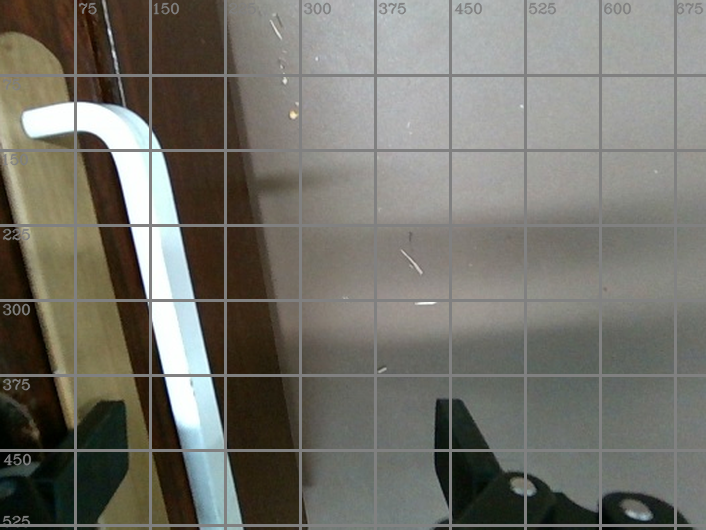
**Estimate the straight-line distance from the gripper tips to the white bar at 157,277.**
0.064 metres

